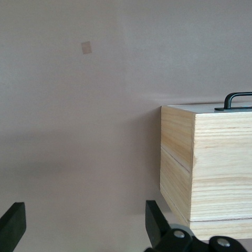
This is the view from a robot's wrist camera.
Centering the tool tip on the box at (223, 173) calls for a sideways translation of twenty-four centimetres to the right.
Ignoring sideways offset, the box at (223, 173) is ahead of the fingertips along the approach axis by twenty-one centimetres.
